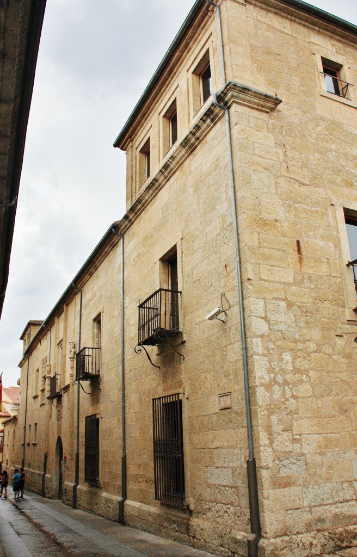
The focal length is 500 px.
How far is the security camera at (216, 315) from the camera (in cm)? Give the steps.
Endpoints: (205, 315), (225, 315)
Real span ≈ 28.9 cm
Span in pixels = 225 - 205 = 20 px
Distance = focal length * real span / span in pixels = 500 * 28.9 / 20 = 722.5 cm
